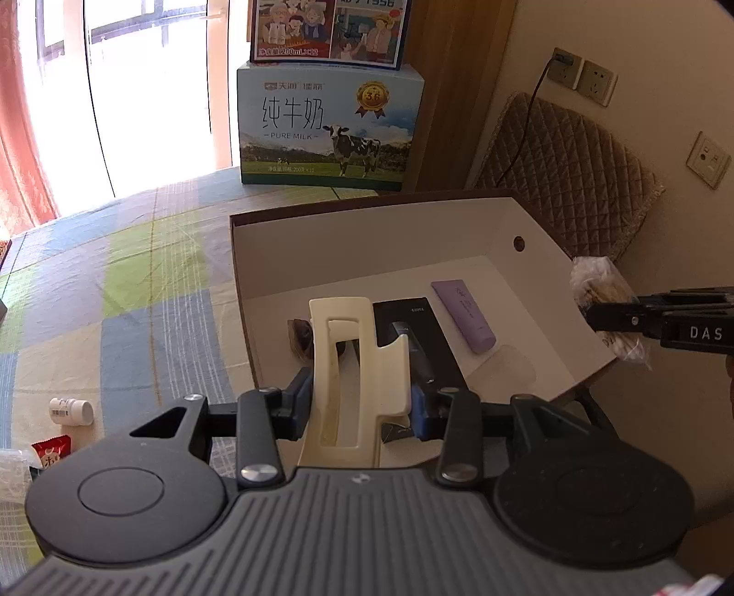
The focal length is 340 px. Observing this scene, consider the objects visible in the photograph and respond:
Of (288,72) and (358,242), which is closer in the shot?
(358,242)

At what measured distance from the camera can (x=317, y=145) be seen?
48.5 cm

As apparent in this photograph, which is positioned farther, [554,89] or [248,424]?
[554,89]

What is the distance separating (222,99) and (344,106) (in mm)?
1188

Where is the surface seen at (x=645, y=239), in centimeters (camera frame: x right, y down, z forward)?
(58.9, -10.9, 51.7)

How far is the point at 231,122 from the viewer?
1.379m

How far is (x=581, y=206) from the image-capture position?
598 millimetres

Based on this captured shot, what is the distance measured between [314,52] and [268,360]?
1.383 feet

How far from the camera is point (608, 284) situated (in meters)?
0.184

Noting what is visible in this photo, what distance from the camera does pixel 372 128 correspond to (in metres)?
0.469

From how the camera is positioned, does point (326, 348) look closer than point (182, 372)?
Yes

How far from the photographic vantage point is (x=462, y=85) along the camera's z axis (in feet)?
2.232

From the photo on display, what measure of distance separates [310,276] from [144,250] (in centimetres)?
24.5

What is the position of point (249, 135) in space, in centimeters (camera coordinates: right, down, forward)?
(-16.8, -23.8, 46.2)

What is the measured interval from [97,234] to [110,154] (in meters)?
1.161

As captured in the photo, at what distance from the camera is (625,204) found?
501 mm

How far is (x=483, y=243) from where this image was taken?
0.447m

